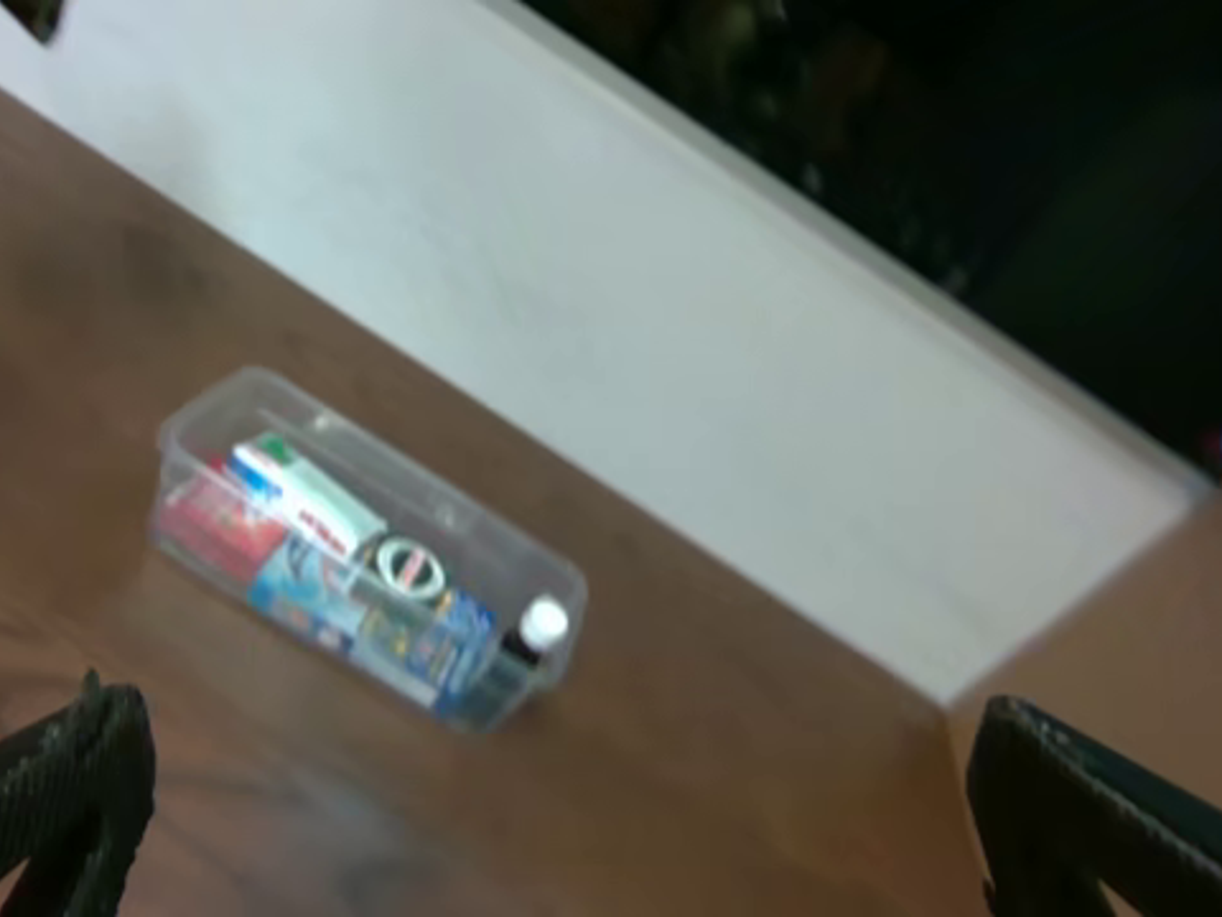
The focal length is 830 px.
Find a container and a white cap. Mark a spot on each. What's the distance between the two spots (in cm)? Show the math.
Container: pixel (355, 569), depth ≈ 56.7 cm
White cap: pixel (543, 627), depth ≈ 58.4 cm
Difference across the image ≈ 13.6 cm
Depth difference = 58.4 − 56.7 = 1.7 cm
Straight-line distance = √(difference across the image² + depth difference²) = √(13.6² + 1.7²) = 13.7 cm
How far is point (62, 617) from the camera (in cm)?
52.6
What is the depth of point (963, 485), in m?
0.891
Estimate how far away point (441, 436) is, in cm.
87.7
